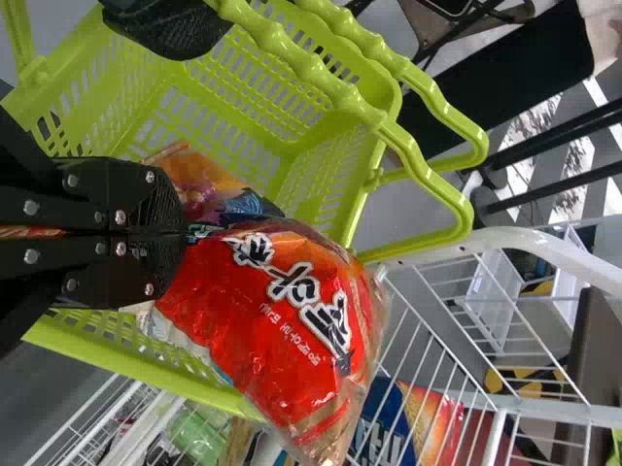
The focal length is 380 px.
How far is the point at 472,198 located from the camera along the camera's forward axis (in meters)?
2.306

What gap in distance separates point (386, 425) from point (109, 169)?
16.02 inches

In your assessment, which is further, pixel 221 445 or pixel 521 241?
pixel 221 445

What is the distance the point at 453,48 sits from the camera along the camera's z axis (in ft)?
8.458

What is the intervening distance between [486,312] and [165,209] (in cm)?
211.3

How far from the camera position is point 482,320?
1.963 meters

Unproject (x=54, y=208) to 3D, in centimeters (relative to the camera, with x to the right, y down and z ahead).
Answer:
(-7.0, -0.6, 10.1)

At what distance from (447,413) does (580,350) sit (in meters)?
0.866

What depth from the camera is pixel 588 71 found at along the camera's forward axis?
1.345m

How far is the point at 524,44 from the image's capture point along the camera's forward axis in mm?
1503

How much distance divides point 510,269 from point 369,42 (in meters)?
2.336

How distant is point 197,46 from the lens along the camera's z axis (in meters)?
0.154

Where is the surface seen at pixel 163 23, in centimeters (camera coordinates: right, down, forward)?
(-5.9, -8.1, 14.7)

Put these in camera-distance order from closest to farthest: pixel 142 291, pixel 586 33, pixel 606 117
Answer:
pixel 142 291 < pixel 586 33 < pixel 606 117

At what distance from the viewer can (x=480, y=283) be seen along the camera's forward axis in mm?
2021

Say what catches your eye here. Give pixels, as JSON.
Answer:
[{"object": "green basket", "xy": [73, 349]}, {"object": "red-orange bag", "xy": [276, 316]}]

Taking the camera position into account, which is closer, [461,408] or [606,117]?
[461,408]

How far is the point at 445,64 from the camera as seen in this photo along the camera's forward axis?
8.086ft
